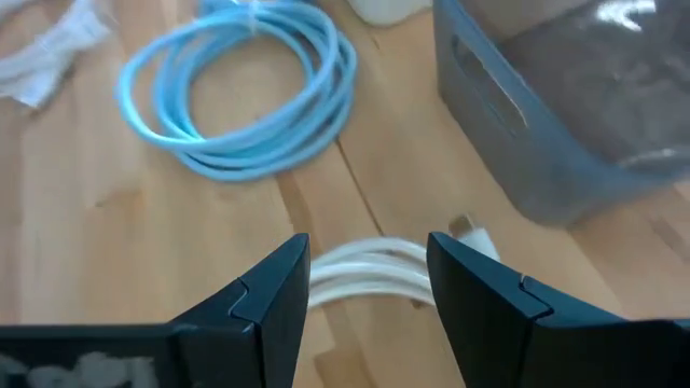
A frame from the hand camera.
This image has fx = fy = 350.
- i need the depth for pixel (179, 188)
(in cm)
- 22.8 cm
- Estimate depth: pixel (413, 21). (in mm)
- 247 mm
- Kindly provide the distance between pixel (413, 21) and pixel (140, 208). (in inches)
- 8.8 in
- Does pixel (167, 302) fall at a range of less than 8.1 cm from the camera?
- no
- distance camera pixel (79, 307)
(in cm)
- 20.7 cm
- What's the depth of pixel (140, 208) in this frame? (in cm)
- 22.7 cm
